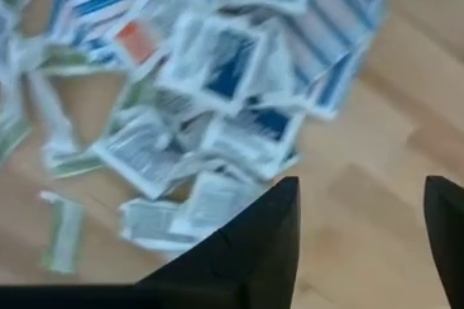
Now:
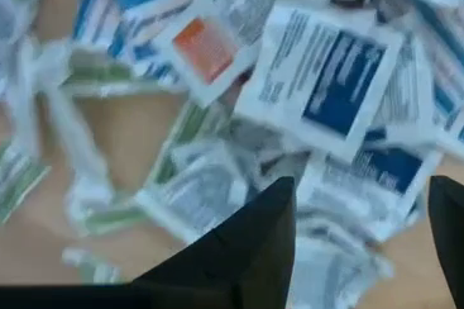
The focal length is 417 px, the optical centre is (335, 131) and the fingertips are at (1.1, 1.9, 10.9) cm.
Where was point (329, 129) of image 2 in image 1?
[223, 97]
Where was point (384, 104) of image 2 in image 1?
[260, 79]
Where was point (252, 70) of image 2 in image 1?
[168, 56]
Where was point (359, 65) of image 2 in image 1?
[239, 52]
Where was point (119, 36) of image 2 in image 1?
[78, 33]
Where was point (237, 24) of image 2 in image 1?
[158, 25]
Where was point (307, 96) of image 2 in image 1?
[205, 74]
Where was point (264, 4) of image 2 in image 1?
[175, 12]
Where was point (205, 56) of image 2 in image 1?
[137, 47]
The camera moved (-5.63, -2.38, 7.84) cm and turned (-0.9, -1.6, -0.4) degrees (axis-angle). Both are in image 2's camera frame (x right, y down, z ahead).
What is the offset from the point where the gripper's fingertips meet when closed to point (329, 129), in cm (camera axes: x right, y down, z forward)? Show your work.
Same point in image 1: (223, 97)
Lens distortion: small
Without the rotation = (223, 97) rotated by (0.9, 1.6, 0.4) degrees = (236, 90)
Parallax in x = 236 - 329 = -93 px
Pixels from centre = 236 - 335 = -99 px
Depth = (focal length × move right - pixels from centre × move ahead) / parallax = (417 × (-5.63) - (-99) × 7.84) / (-93) = (-2347.71 - (-776.16)) / (-93) = -1571.55 / (-93) = 16.9 cm
Right of the camera = (x - centre x) × depth / focal length = (329 - 335) × 16.9 / 417 = -0.2 cm
Down from the camera = (y - centre y) × depth / focal length = (129 - 131) × 16.9 / 417 = -0.1 cm
Offset = (right, down, depth) - fingertips = (-0.2, -0.1, 16.9) - (1.1, 1.9, 10.9) = (-1.3, -2.0, 6.0) cm
Would closing now pinch that exact spot? no
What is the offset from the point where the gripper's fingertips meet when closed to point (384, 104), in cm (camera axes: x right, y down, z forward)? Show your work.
Same point in image 1: (260, 79)
Lens distortion: small
Without the rotation = (260, 79) rotated by (0.9, 1.6, 0.4) degrees = (272, 72)
Parallax in x = 272 - 384 = -112 px
Pixels from centre = 272 - 335 = -63 px
Depth = (focal length × move right - pixels from centre × move ahead) / parallax = (417 × (-5.63) - (-63) × 7.84) / (-112) = (-2347.71 - (-493.92)) / (-112) = -1853.79 / (-112) = 16.6 cm
Right of the camera = (x - centre x) × depth / focal length = (384 - 335) × 16.6 / 417 = 2.0 cm
Down from the camera = (y - centre y) × depth / focal length = (104 - 131) × 16.6 / 417 = -1.1 cm
Offset = (right, down, depth) - fingertips = (2.0, -1.1, 16.6) - (1.1, 1.9, 10.9) = (0.9, -3.0, 5.7) cm
Would closing now pinch that exact spot? no
